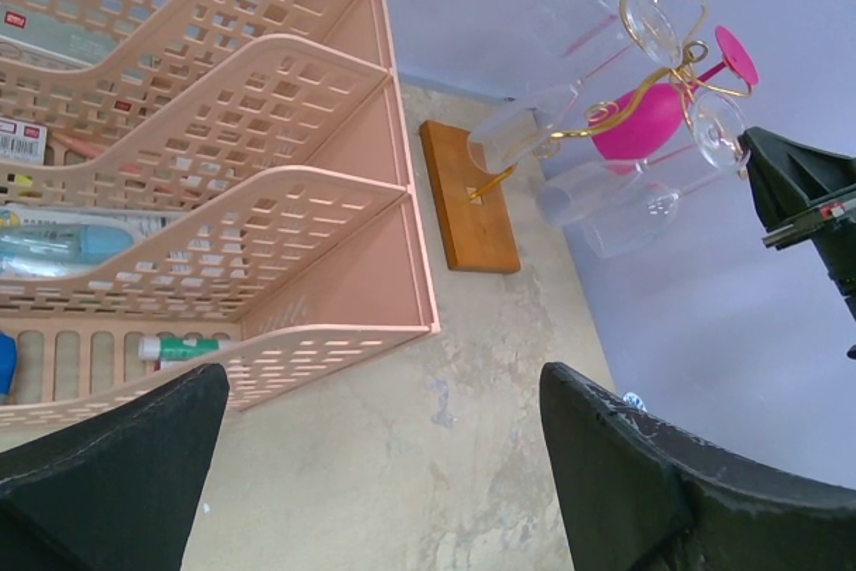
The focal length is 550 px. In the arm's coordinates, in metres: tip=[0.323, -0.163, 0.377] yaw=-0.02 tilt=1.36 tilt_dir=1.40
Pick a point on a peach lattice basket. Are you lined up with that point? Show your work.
Peach lattice basket: at (250, 66)
Spot straight below the gripper: (117, 494)
Error right in the image ≈ -0.023 m (measured parallel to the ground, though from here the point appears right of the landing spot)
Error up in the image ≈ 0.204 m
Image right, in the arm's axes = (cos(yaw), sin(yaw)) = (cos(-0.02), sin(-0.02)) = (1.000, -0.020)
Image up, in the arm's axes = (-sin(yaw), cos(yaw)) = (0.020, 1.000)
Move = error right · image right + error up · image up = -0.023 · (1.000, -0.020) + 0.204 · (0.020, 1.000) = (-0.019, 0.204) m
Goal = tip + move = (0.323, -0.163) + (-0.019, 0.204) = (0.304, 0.041) m
Length of the move = √((-0.019)² + 0.204²) = 0.205 m
Lined up (within 0.02 m)? 0.205 ≥ 0.02, so no
